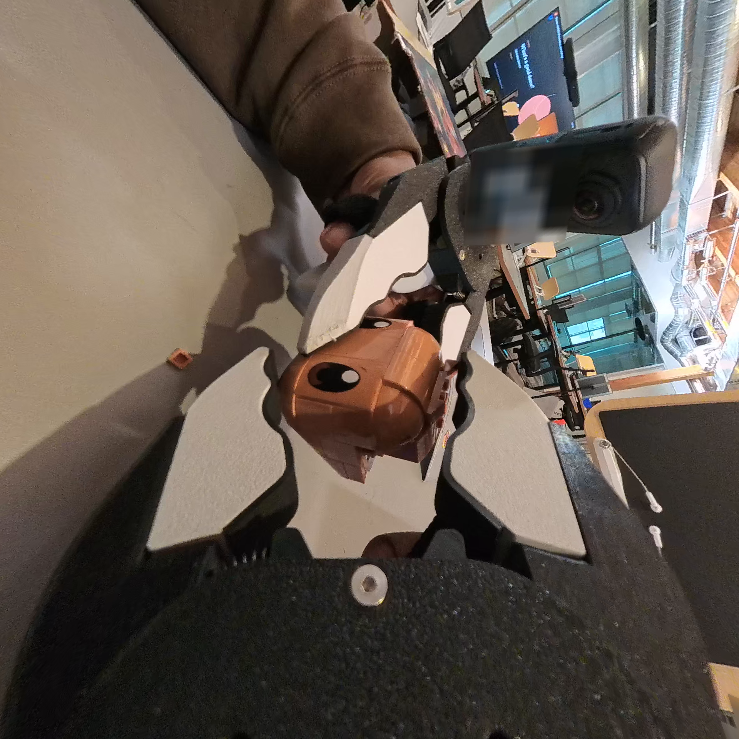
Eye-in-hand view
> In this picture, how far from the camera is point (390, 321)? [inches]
around 5.6 inches
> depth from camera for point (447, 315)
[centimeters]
around 18.1 centimeters
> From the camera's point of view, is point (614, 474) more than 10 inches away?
yes
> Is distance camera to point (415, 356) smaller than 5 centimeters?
no
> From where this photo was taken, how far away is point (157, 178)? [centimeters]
around 17.3 centimeters
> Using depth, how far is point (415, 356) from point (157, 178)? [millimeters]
around 177 millimeters
